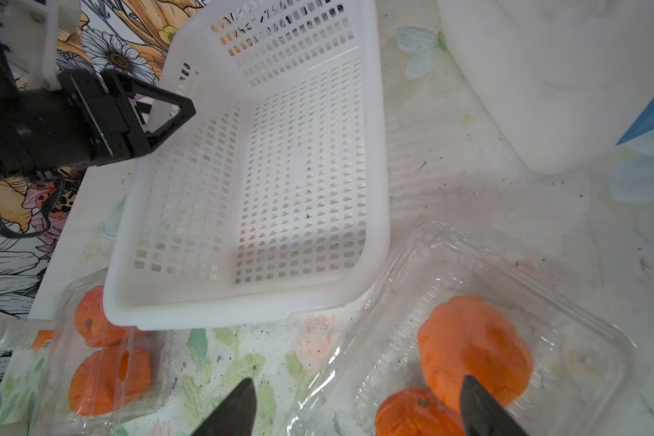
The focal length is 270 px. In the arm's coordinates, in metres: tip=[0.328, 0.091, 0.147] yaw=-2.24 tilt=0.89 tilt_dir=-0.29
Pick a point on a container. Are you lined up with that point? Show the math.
Container: pixel (584, 355)
Where the gripper would land if lowered vertically: (419, 364)
Offset right in the picture ≈ 0.101 m
Offset up in the picture ≈ 0.006 m
Picture right, in the arm's axes = (cos(yaw), sin(yaw)) = (cos(-2.24), sin(-2.24)) = (-0.620, -0.784)
Picture up, in the arm's axes = (-sin(yaw), cos(yaw)) = (0.784, -0.620)
Move = offset right · picture right + offset up · picture up = 0.101 · (-0.620, -0.784) + 0.006 · (0.784, -0.620) = (-0.058, -0.083) m
Goal = tip + move = (0.328, 0.091) + (-0.058, -0.083) = (0.270, 0.008) m
Distance to move = √((-0.058)² + (-0.083)²) = 0.101 m
Lined up (within 0.02 m)? 0.101 ≥ 0.02, so no
